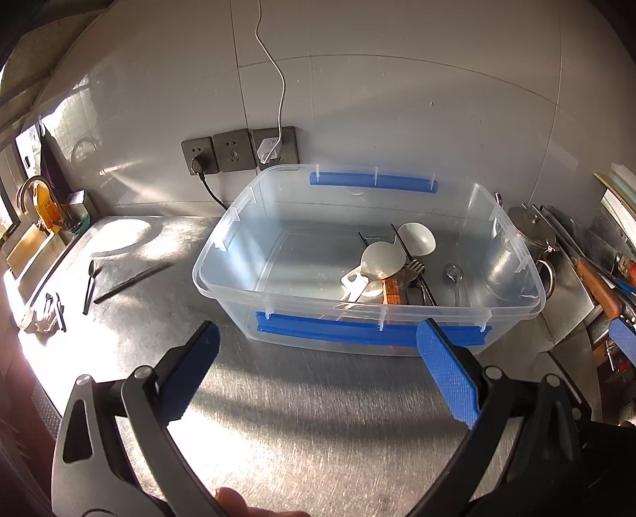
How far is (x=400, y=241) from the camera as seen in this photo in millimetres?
428

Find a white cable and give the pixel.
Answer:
[284, 84]

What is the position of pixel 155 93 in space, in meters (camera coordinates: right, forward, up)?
(-0.356, 0.363, 0.356)

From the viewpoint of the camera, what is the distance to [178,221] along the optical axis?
0.566m

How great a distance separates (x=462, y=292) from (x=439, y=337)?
13.45 inches

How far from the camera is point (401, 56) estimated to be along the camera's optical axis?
0.268 m

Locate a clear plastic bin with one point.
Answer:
(223, 254)

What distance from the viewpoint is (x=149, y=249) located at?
0.489 metres

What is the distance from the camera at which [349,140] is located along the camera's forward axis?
0.391 meters

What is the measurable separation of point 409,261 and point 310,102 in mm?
321

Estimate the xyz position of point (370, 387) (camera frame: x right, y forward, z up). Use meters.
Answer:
(0.067, 0.270, -0.166)

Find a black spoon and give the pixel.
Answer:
[90,280]

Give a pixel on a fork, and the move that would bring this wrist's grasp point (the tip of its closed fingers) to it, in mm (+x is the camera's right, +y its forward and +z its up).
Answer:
[413, 268], offset (158, 249, 13)

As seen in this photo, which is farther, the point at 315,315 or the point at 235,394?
the point at 235,394

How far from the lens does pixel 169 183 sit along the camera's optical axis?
535 millimetres

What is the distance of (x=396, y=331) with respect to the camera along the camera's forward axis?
0.676ft

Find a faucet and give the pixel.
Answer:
(45, 178)

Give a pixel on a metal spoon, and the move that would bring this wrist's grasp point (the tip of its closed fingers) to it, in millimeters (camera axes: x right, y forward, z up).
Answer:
[453, 274], offset (244, 259, 1)

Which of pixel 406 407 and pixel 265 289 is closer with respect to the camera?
pixel 406 407

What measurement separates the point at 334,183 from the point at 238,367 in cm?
34.1

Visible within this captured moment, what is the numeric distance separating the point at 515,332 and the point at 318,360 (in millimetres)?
334

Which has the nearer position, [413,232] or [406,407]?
[406,407]

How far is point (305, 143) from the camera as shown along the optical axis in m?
0.412
